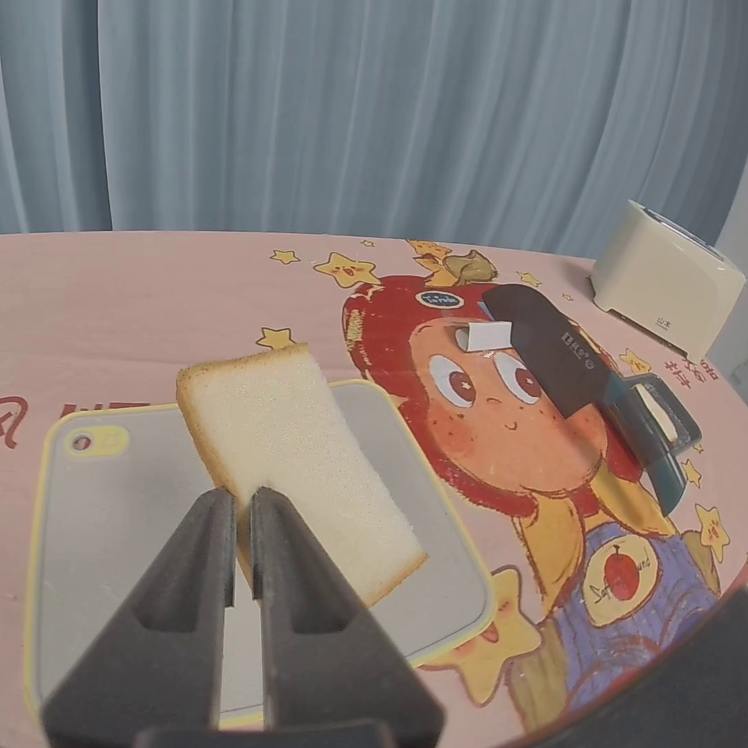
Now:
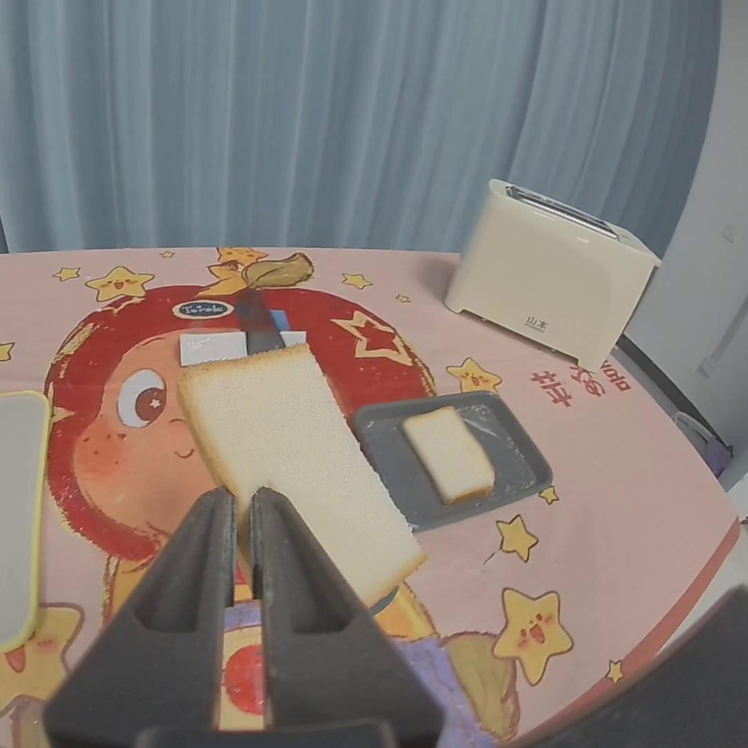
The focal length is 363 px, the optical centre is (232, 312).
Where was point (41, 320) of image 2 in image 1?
[300, 306]
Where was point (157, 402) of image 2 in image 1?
[467, 385]
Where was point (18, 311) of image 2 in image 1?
[264, 295]
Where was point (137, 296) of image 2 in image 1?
[375, 284]
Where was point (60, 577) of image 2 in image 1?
[489, 547]
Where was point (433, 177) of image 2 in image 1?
[522, 179]
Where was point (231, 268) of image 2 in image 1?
[432, 261]
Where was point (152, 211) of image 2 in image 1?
[268, 196]
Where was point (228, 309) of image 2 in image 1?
[460, 300]
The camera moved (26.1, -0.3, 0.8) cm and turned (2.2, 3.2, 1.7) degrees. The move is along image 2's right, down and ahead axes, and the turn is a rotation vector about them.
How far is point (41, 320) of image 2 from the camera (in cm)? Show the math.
Match in image 1: (300, 306)
Lens distortion: too large to triangulate
Depth by eye ≈ 37.4 cm
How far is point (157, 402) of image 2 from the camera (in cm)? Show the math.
Match in image 1: (467, 385)
Lens distortion: too large to triangulate
Depth by eye ≈ 29.2 cm
